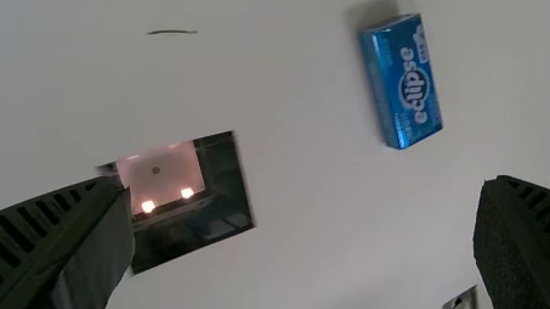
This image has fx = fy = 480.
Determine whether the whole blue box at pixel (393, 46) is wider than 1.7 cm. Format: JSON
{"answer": true}

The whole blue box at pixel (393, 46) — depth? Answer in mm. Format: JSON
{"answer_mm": 280}

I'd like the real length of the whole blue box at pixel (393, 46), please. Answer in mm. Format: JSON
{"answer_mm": 77}

